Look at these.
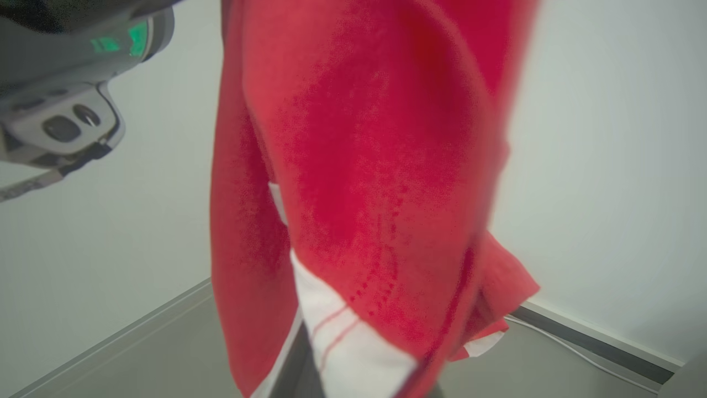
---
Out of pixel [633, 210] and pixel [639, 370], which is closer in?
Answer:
Pixel [633, 210].
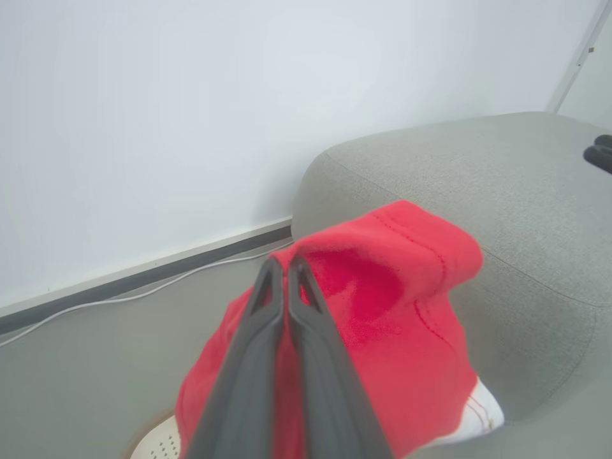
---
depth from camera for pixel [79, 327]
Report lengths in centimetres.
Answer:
Approx. 59.8 centimetres.
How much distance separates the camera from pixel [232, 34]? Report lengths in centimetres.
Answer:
Approx. 54.1 centimetres.
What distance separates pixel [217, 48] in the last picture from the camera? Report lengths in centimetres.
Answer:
Approx. 53.9 centimetres.
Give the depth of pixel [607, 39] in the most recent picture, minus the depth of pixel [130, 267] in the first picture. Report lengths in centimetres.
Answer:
33.3 centimetres.
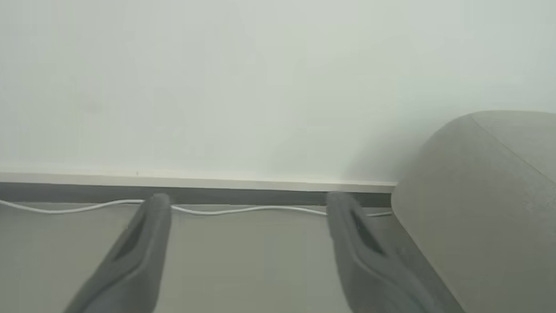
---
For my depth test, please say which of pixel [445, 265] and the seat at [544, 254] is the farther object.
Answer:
Pixel [445, 265].
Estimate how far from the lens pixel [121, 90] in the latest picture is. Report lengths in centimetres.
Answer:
Approx. 63.4 centimetres.
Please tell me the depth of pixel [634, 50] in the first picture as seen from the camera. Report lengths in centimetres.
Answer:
Approx. 36.1 centimetres.
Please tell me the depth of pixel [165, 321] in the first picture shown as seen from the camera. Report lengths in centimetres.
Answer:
Approx. 69.7 centimetres.
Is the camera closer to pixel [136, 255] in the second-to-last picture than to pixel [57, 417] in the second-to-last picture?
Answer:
No.
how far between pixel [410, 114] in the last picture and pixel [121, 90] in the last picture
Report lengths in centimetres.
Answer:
Approx. 56.3 centimetres.
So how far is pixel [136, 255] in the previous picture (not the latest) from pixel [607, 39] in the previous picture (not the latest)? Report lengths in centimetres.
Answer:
Approx. 147.7 centimetres.
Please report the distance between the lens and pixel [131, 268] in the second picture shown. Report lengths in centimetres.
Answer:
Approx. 67.1 centimetres.
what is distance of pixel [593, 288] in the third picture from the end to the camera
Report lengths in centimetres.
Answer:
Approx. 53.6 centimetres.
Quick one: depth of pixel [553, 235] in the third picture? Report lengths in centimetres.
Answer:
Approx. 48.6 centimetres.
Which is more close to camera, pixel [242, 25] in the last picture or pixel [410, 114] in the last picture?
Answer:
Pixel [242, 25] in the last picture.
